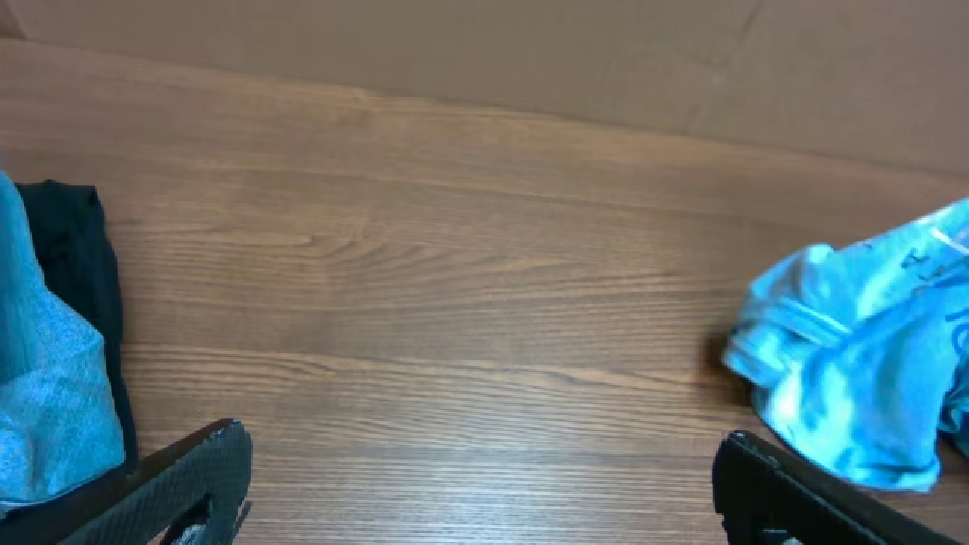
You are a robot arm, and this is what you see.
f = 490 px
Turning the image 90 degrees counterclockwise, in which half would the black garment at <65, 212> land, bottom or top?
bottom
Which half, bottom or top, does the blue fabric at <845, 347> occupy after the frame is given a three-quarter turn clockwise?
top
